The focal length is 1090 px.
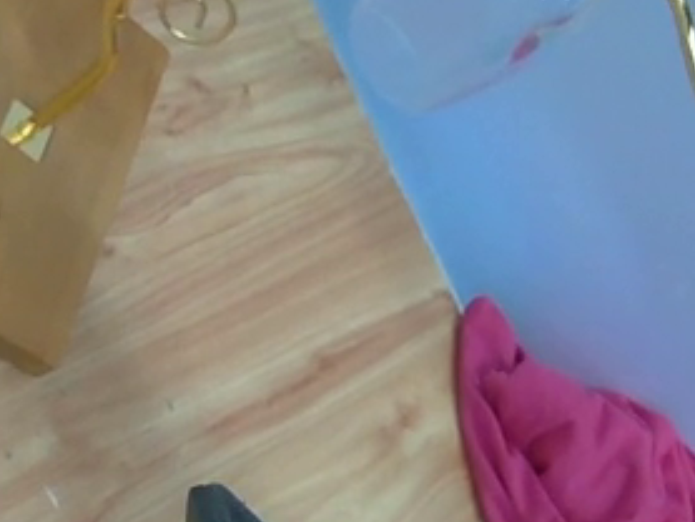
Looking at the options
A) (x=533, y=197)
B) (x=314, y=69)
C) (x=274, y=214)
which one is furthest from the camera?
(x=533, y=197)

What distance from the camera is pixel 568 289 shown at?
809 millimetres

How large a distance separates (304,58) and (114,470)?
333 millimetres

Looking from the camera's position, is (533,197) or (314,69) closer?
(314,69)

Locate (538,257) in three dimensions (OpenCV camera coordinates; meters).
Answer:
(0.126, 0.000, 0.812)

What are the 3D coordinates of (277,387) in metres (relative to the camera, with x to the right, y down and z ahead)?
(-0.041, 0.072, 0.619)

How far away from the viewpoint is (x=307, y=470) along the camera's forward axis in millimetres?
615

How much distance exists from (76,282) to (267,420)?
14.6 centimetres

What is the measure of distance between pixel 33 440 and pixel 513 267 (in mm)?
428

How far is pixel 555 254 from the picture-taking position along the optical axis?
80.5cm

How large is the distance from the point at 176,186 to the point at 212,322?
3.16 inches

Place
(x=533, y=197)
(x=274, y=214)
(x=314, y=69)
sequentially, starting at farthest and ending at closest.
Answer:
(x=533, y=197)
(x=314, y=69)
(x=274, y=214)

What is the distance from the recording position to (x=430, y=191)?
2.599 feet

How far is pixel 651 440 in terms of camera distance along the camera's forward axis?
0.758 m

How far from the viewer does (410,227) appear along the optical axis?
763mm

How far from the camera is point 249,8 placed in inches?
28.12

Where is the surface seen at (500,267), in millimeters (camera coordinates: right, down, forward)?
(103, 6, 823)

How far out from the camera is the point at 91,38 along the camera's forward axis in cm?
57.7

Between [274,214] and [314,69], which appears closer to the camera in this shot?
[274,214]

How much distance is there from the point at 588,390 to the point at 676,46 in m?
0.217

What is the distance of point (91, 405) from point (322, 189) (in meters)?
0.243

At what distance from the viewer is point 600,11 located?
2.435 ft
